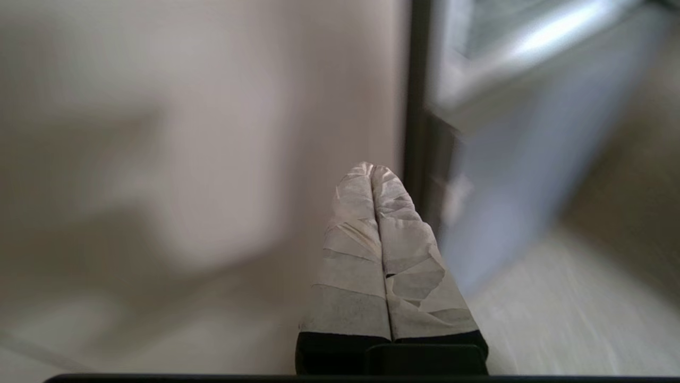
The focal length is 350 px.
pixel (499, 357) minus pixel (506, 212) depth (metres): 0.268
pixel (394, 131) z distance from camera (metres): 0.514
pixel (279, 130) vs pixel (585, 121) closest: pixel (279, 130)
